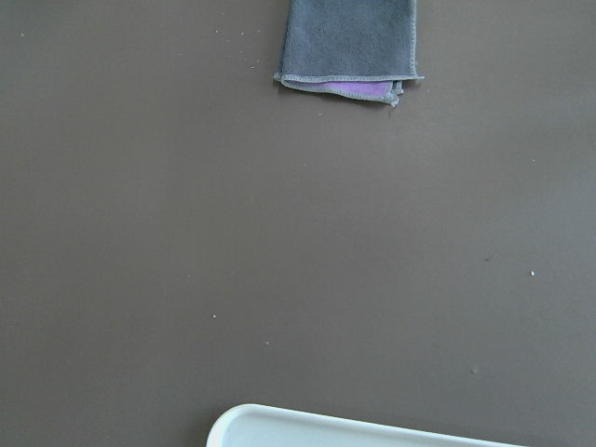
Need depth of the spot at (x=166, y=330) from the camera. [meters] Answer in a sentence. In this image, the depth of the spot at (x=166, y=330) is roughly 0.377 m.
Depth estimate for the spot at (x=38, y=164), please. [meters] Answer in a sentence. In camera coordinates, the spot at (x=38, y=164) has a depth of 0.420 m.
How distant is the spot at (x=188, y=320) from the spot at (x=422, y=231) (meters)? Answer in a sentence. The actual distance between the spot at (x=422, y=231) and the spot at (x=188, y=320) is close to 0.220 m.
